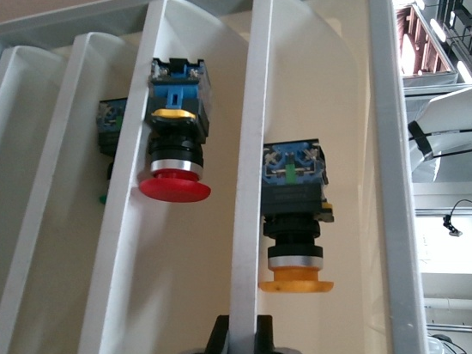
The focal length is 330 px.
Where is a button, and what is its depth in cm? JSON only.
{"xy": [175, 137], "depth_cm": 17.5}
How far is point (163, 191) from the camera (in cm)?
17.1
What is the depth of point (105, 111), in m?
0.235
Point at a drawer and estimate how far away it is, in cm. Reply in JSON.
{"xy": [246, 258], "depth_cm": 14.4}
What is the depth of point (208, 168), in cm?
20.7
